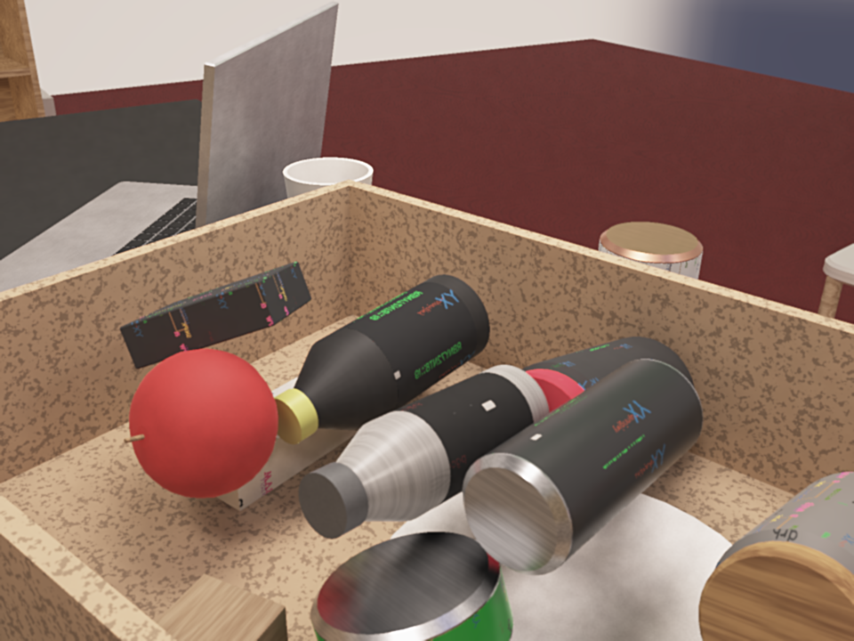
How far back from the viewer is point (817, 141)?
399.0 cm

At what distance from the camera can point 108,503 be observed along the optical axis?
527 mm

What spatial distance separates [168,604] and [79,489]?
12.4cm

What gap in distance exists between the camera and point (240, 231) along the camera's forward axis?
63.2 cm

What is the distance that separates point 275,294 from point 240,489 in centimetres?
12.2

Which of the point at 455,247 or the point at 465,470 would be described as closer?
the point at 465,470

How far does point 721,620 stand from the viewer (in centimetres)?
35.7

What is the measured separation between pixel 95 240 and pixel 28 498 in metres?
0.41

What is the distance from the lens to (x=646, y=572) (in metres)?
0.47

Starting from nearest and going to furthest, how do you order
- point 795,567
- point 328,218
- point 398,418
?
point 795,567
point 398,418
point 328,218

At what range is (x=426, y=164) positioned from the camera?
3.57 meters

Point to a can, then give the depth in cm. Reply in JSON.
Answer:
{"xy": [580, 466], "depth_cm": 35.0}

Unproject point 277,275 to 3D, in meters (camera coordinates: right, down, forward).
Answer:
(-0.085, -0.025, 0.492)

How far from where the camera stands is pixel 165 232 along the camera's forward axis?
899mm

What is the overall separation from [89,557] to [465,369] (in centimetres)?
30.6

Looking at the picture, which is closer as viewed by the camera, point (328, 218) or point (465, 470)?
point (465, 470)

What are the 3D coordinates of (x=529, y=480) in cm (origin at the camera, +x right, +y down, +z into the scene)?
(4.0, 6.2, 33.8)

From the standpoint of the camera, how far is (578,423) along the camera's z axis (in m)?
0.37
